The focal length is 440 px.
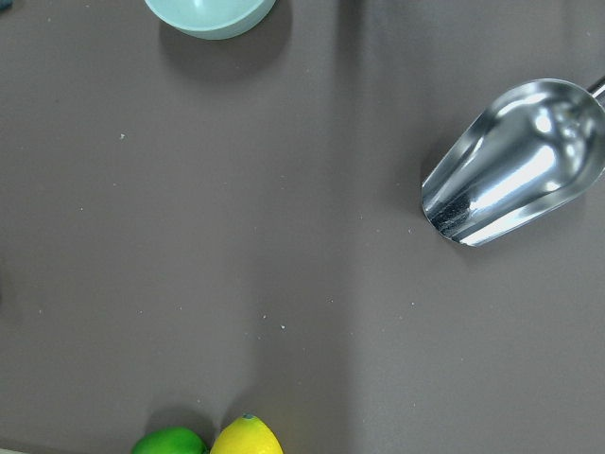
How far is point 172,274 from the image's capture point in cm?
42.2

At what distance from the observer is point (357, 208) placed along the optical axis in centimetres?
39.5

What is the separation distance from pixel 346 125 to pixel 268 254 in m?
0.139

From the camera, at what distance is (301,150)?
1.336ft

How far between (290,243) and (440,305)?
143 millimetres

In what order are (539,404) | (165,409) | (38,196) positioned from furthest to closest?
(38,196) → (165,409) → (539,404)

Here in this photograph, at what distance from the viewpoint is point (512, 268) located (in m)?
0.371

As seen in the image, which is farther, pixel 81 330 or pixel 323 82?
pixel 81 330

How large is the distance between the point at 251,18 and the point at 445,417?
0.383 meters

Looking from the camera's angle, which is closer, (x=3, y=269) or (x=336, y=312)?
(x=336, y=312)

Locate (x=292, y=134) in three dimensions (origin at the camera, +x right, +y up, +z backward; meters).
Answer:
(-0.010, 0.085, -0.410)

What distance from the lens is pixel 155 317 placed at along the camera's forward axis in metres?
0.422

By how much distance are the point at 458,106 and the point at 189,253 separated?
0.921 ft

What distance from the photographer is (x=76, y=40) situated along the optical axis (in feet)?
1.491

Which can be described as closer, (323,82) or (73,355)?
(323,82)

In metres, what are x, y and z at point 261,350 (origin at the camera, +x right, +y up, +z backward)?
(-0.039, -0.115, -0.403)

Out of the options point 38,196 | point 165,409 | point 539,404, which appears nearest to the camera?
point 539,404

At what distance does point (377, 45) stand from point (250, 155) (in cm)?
15.5

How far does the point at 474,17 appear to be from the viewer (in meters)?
0.388

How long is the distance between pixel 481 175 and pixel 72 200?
0.390 m

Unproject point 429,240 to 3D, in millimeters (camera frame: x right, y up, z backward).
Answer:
(110, -13, -383)

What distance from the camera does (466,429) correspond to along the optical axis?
37.0cm

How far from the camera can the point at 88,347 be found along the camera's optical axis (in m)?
0.432
